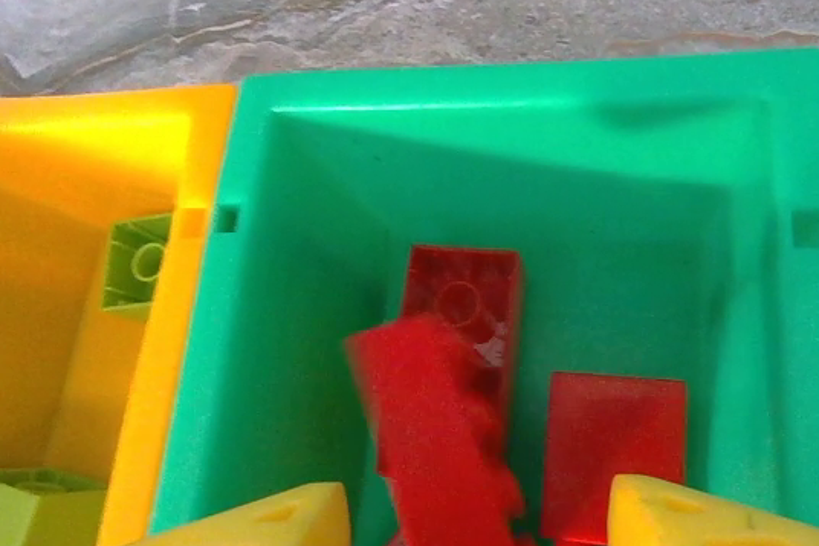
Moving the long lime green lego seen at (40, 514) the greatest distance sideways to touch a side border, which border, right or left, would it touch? Right
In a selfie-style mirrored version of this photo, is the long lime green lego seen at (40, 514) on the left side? No
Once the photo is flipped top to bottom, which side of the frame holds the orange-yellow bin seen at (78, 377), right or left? Left
